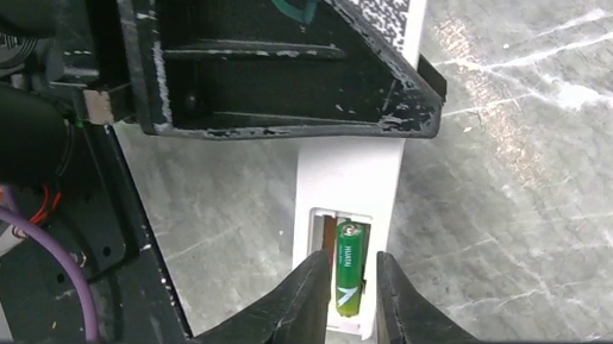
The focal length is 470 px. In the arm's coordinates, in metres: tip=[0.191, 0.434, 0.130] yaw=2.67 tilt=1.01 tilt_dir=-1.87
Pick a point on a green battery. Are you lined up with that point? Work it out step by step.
Green battery: pixel (351, 233)
Spot straight below the gripper: (371, 262)
Gap right in the image: about -0.005 m
Gap up in the image: about 0.011 m
Image right, in the arm's axes = (cos(yaw), sin(yaw)) = (cos(2.67), sin(2.67)) = (-0.891, 0.454)
Image up, in the arm's axes = (-sin(yaw), cos(yaw)) = (-0.454, -0.891)
Move = gap right * image right + gap up * image up = -0.005 * (-0.891, 0.454) + 0.011 * (-0.454, -0.891) = (-0.001, -0.012) m
Goal = tip + move = (0.191, 0.434) + (-0.001, -0.012) = (0.190, 0.422) m
Length of the move = sqrt((-0.001)^2 + (-0.012)^2) = 0.012 m
Lined up (within 0.02 m)? 0.012 < 0.02, so yes
